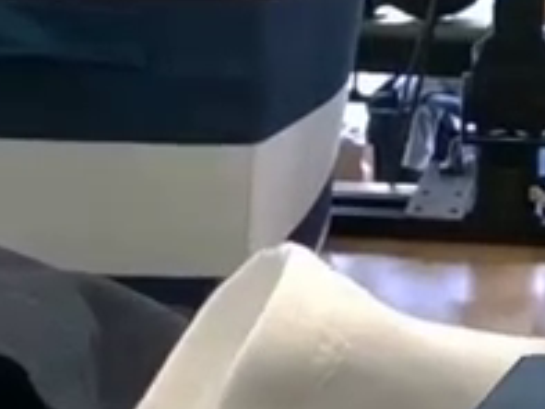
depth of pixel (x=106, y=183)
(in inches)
From the viewpoint of this photo, pixel (x=106, y=183) is 16.9 in away.
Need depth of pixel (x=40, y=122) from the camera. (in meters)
Seen from the camera, pixel (x=40, y=122) lies at a depth of 0.421 m.
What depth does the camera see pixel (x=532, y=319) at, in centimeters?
The camera sees pixel (x=532, y=319) at a depth of 60.4 cm.
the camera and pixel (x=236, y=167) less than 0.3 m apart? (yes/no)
No.
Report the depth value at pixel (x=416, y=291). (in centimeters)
The distance between the lens and pixel (x=416, y=291) is 65.9 cm.
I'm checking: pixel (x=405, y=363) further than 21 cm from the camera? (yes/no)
No.
